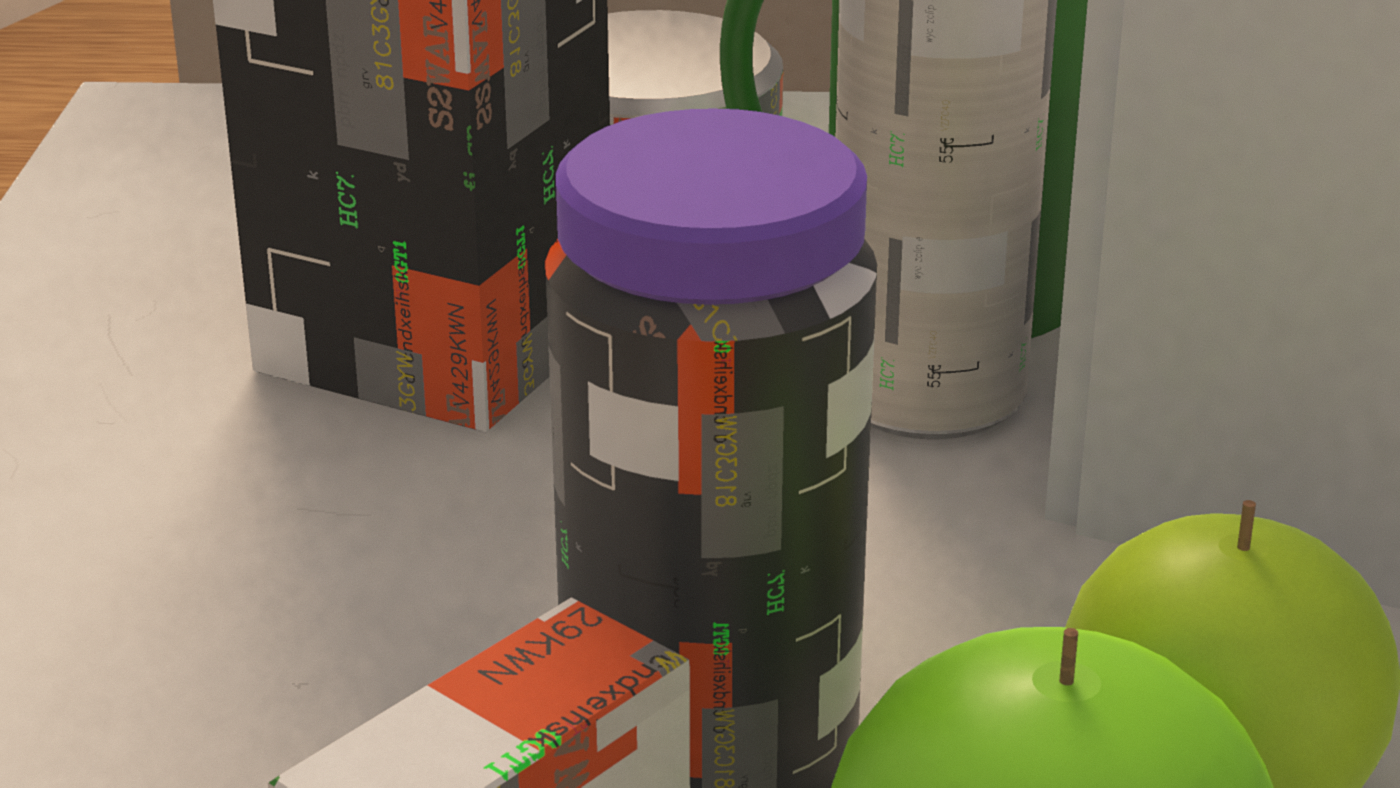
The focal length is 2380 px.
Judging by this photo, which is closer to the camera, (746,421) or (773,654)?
(746,421)

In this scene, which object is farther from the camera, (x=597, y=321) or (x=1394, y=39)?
(x=1394, y=39)

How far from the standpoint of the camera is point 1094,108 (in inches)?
20.99

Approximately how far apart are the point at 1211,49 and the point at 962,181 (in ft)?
0.283

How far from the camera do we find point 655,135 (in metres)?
0.450

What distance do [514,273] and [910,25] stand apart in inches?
4.94

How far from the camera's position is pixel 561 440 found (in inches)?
17.83

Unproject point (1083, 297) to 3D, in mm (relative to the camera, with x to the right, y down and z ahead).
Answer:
(90, -23, 556)

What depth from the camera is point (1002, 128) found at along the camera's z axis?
57.8 cm

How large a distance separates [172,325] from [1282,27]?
1.081 feet

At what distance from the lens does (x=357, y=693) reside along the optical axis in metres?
0.527

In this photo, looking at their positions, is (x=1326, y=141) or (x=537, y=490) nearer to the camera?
(x=1326, y=141)

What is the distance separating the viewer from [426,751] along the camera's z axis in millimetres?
387

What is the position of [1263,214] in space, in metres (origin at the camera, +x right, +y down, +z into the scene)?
(0.124, -0.040, 0.524)

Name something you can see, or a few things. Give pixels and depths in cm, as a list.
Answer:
- jar [720,421]: 42.9 cm

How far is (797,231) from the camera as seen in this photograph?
1.372ft

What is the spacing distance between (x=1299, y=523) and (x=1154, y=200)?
86mm

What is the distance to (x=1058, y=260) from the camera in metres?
0.664
